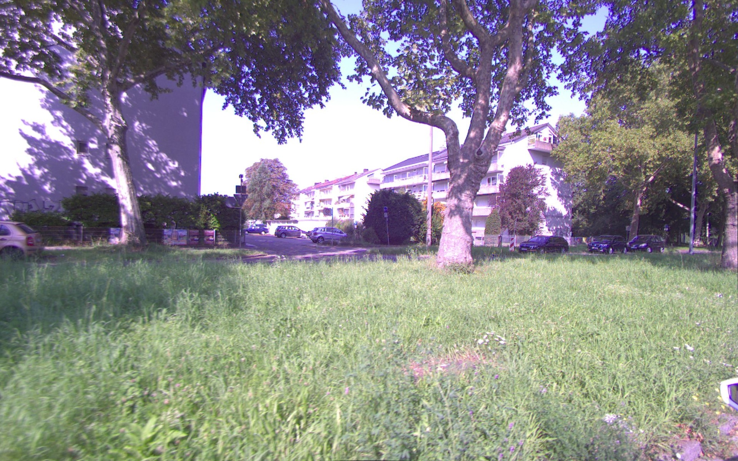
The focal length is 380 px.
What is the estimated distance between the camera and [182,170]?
87.2ft

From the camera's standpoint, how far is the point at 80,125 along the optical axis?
23.8m

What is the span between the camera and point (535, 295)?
19.5 ft

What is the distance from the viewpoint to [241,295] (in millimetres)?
4764

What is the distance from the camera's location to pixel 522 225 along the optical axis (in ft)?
134

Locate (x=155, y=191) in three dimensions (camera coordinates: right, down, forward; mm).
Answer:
(-12377, -2307, 21678)

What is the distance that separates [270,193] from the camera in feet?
229

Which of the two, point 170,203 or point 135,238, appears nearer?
point 135,238

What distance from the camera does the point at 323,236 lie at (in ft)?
123

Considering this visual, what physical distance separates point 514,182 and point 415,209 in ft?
47.4

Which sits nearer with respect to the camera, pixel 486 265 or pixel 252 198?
pixel 486 265

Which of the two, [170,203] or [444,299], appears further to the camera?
[170,203]

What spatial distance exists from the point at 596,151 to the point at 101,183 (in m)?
40.4

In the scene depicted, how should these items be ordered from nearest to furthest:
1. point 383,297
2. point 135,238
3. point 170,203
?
point 383,297, point 135,238, point 170,203

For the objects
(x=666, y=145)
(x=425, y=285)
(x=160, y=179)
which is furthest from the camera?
(x=666, y=145)

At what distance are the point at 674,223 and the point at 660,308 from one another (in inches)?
2853

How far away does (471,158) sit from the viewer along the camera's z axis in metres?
9.15

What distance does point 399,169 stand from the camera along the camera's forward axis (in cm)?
7053

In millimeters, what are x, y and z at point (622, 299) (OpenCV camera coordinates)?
(3863, 988, 5839)

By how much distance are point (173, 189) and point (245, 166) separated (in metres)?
48.9

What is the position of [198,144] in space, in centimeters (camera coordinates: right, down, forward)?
(-1248, -613, 2717)

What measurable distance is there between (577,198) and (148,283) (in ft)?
263

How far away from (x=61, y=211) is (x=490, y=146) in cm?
2184
